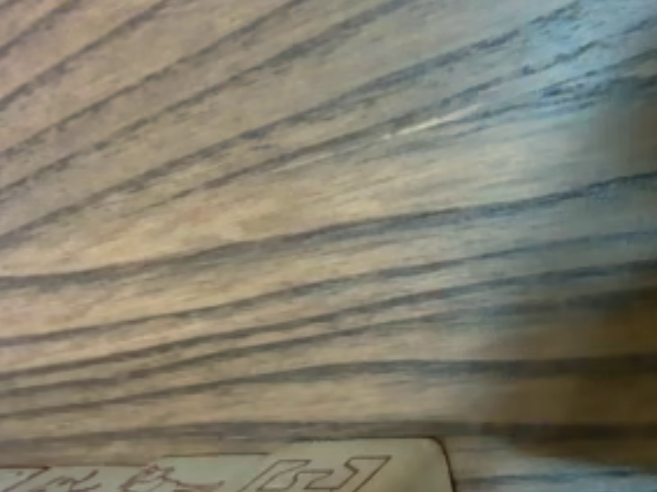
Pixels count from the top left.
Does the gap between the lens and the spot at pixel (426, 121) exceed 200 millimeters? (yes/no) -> no
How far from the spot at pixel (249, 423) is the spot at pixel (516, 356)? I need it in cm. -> 5.1 centimeters
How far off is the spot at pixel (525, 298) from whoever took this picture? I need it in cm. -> 10.1 centimeters
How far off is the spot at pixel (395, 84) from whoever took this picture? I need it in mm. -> 105 millimeters
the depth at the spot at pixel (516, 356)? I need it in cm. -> 10.3 centimeters
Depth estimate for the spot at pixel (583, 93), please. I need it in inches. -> 3.6 inches
